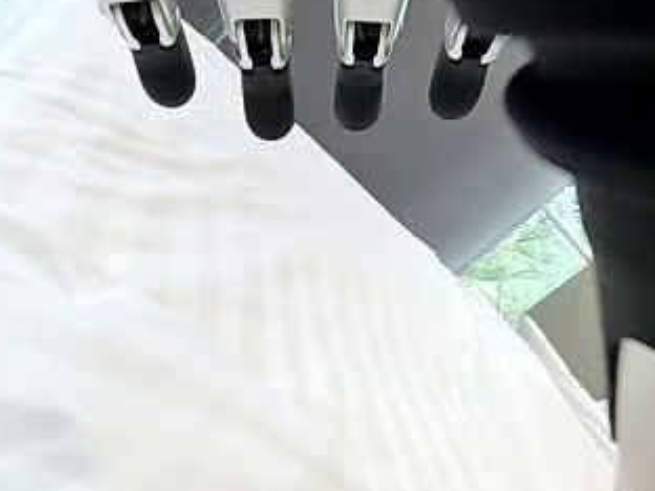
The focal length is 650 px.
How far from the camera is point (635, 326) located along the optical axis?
0.07 metres

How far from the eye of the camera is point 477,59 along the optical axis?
0.557 ft

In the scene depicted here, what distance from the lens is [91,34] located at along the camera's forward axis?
0.62 m

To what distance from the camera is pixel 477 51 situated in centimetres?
16.6

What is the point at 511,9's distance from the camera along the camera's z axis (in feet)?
0.20

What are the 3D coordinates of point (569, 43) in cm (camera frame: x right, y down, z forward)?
(2.2, -1.9, 6.0)

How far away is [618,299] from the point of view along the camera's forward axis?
0.07 meters

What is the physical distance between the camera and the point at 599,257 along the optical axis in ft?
0.23

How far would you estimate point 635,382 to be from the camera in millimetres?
77

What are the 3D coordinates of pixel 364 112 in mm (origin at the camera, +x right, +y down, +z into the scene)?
(11, -40, 198)

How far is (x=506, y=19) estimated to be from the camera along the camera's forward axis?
63 mm
